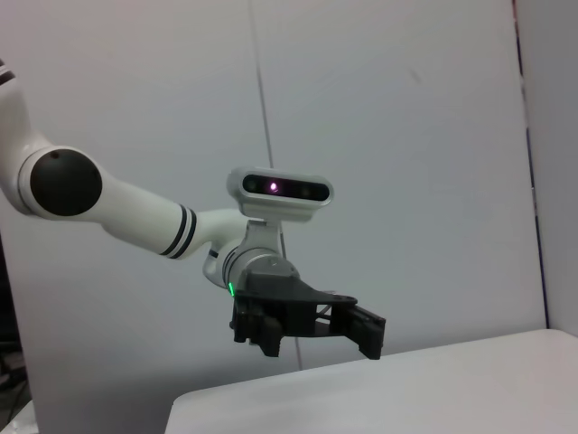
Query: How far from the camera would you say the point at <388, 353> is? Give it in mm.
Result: 918
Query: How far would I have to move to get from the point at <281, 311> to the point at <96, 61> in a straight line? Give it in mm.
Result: 551
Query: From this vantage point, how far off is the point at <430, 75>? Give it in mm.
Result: 886
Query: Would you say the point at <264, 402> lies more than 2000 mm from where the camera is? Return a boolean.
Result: False
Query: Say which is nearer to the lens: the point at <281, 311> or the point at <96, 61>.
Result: point at <281, 311>
